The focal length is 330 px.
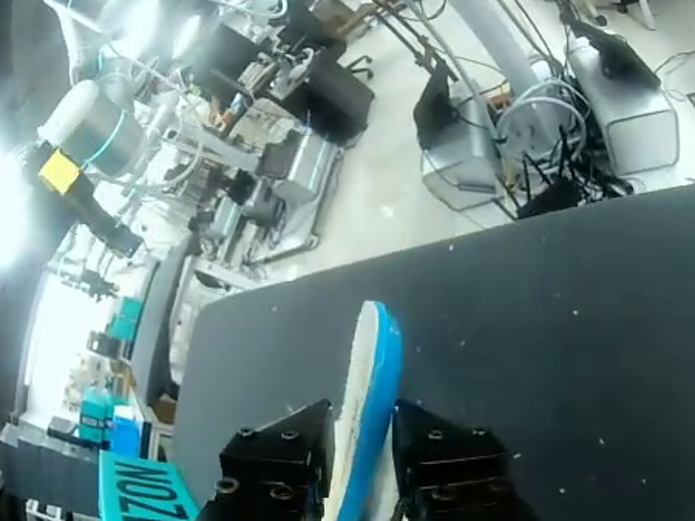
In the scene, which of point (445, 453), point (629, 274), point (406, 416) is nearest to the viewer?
point (445, 453)

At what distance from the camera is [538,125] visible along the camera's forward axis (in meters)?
0.768

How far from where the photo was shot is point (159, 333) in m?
1.075

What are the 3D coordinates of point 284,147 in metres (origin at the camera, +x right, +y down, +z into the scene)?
(-0.385, -0.697, 1.904)

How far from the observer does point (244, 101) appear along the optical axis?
191.8cm

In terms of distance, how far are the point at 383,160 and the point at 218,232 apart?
1934 mm

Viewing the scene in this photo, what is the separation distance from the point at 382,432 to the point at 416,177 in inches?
56.88

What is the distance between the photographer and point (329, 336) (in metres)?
0.279

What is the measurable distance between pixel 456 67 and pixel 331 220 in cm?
129.0

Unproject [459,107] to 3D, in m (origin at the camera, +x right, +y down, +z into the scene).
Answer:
(0.353, -0.499, 0.927)

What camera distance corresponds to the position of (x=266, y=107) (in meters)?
1.968

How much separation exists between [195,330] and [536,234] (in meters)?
0.648

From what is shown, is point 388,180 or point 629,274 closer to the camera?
point 629,274

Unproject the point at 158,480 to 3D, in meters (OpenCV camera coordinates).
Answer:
(-0.323, 0.356, 0.384)

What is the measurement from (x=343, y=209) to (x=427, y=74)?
103.6 centimetres

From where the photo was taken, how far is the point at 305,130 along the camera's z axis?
77.76 inches

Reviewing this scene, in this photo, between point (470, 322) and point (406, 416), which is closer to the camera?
point (406, 416)

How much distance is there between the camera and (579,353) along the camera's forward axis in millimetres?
127

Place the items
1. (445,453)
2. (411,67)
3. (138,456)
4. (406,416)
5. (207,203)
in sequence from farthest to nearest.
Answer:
1. (207,203)
2. (411,67)
3. (138,456)
4. (406,416)
5. (445,453)

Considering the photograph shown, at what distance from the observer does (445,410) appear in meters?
0.171

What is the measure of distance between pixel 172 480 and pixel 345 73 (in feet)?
7.671

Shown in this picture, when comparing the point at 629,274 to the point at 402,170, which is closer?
the point at 629,274

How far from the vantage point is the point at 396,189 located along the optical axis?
1.507m
